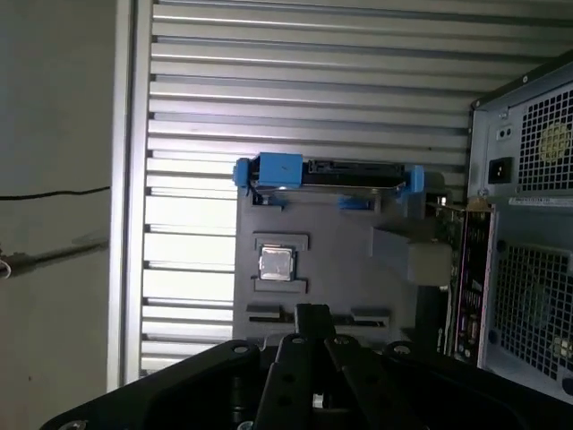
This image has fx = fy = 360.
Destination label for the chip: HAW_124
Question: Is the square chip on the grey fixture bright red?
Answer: No, it is silver.

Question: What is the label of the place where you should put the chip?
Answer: HAW_124

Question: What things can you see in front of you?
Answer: A silver square chip, a grey fixture with blue parts, a ribbed metal surface, computer casing with mesh vents, a black cable and a black gripper.

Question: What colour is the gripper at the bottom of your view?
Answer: The gripper is black.

Question: Please compute the straight-line distance between the spot at 485,25 and the spot near 473,279.
Answer: 265 millimetres

